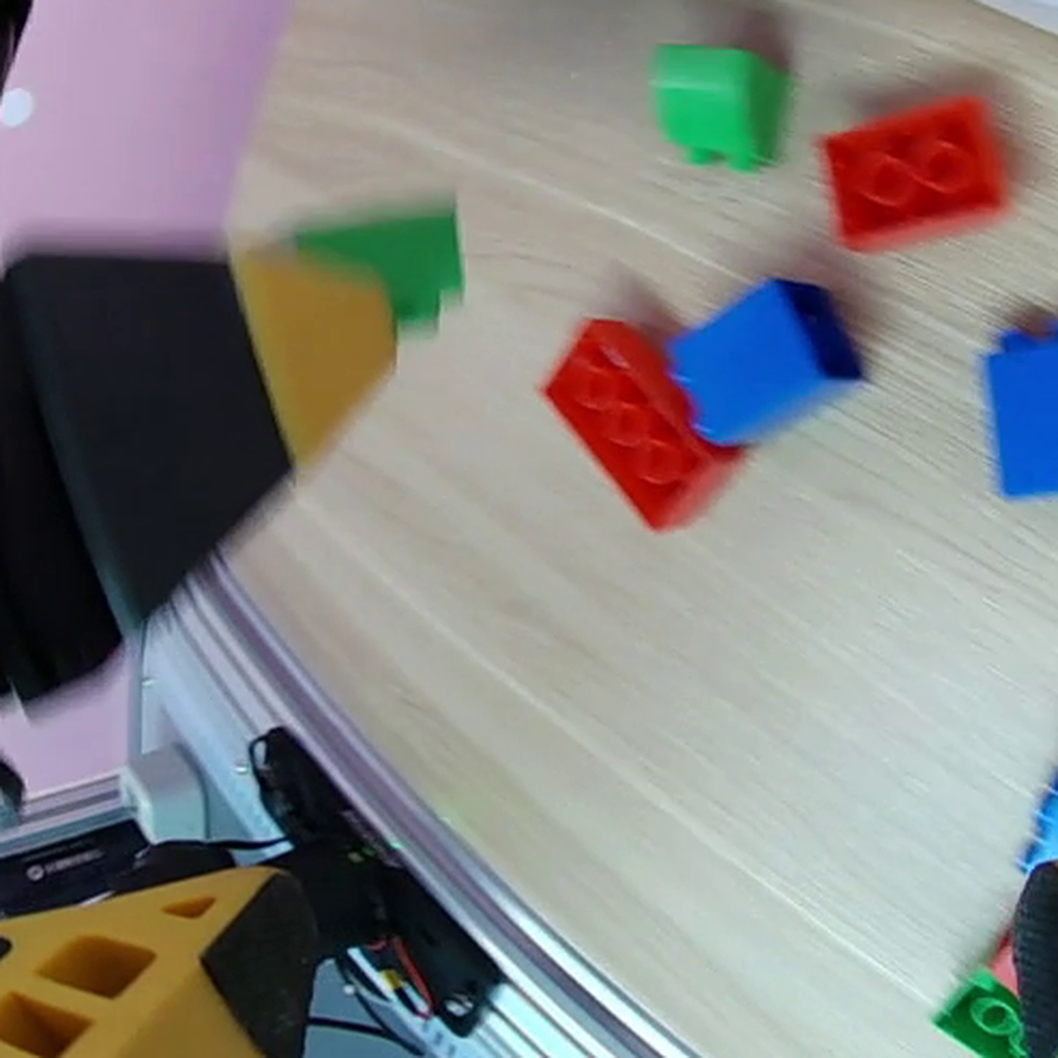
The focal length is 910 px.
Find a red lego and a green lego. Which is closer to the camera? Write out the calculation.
Red lego: pixel (612, 391), depth ≈ 28.1 cm
Green lego: pixel (719, 101), depth ≈ 24.1 cm
Compare the depths: 24.1 < 28.1
Closer: green lego
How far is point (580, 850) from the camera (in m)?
0.34
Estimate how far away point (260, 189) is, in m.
0.44
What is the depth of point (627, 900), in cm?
33.1
